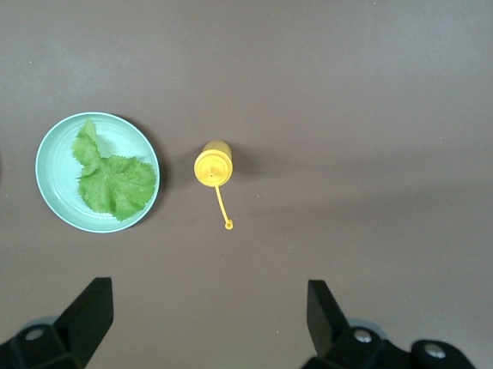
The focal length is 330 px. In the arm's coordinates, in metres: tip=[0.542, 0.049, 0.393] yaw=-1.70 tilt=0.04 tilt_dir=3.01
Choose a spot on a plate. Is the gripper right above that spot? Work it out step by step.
Plate: at (118, 138)
Where the gripper would land: (224, 182)
Error right in the picture ≈ -0.172 m
Error up in the picture ≈ 0.046 m
Picture right, in the arm's axes = (cos(yaw), sin(yaw)) = (cos(-1.70), sin(-1.70)) = (-0.129, -0.992)
Picture up, in the arm's axes = (-sin(yaw), cos(yaw)) = (0.992, -0.129)
Move = error right × picture right + error up × picture up = -0.172 × (-0.129, -0.992) + 0.046 × (0.992, -0.129) = (0.068, 0.165) m
Goal = tip + move = (0.542, 0.049) + (0.068, 0.165) = (0.610, 0.214) m
Distance to move = √(0.068² + 0.165²) = 0.178 m
Lined up (within 0.02 m)? 0.178 ≥ 0.02, so no
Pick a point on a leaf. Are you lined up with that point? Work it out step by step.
Leaf: at (115, 184)
Where the gripper would land: (224, 182)
Error right in the picture ≈ -0.181 m
Error up in the picture ≈ -0.028 m
Picture right, in the arm's axes = (cos(yaw), sin(yaw)) = (cos(-1.70), sin(-1.70)) = (-0.129, -0.992)
Picture up, in the arm's axes = (-sin(yaw), cos(yaw)) = (0.992, -0.129)
Move = error right × picture right + error up × picture up = -0.181 × (-0.129, -0.992) + (-0.028) × (0.992, -0.129) = (-0.004, 0.183) m
Goal = tip + move = (0.542, 0.049) + (-0.004, 0.183) = (0.538, 0.232) m
Distance to move = √((-0.004)² + 0.183²) = 0.183 m
Lined up (within 0.02 m)? 0.183 ≥ 0.02, so no
